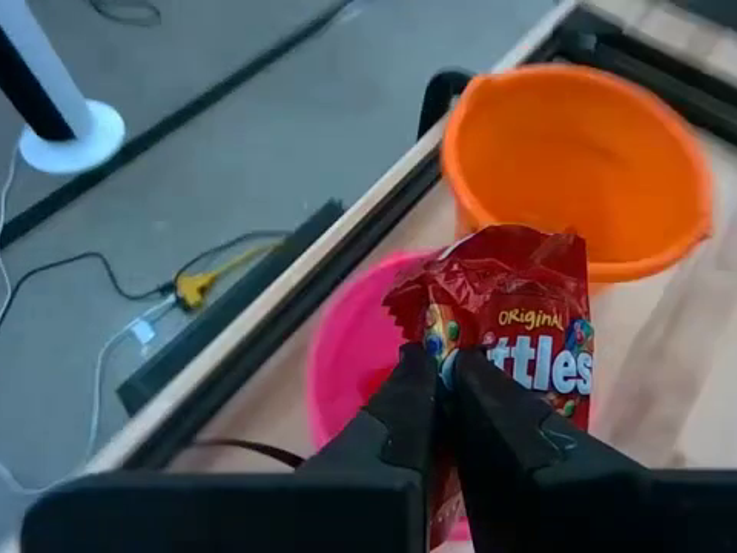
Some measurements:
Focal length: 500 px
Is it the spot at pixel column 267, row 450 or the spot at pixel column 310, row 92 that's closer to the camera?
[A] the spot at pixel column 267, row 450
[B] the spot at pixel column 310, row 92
A
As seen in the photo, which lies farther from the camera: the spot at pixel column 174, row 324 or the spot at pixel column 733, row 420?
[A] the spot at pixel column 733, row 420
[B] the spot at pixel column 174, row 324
B
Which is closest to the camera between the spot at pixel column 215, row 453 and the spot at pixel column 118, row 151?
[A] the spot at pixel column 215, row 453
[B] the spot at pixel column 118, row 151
A
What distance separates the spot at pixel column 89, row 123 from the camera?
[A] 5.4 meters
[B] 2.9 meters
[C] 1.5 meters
C
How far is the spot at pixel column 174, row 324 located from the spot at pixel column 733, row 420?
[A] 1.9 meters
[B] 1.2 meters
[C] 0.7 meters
B
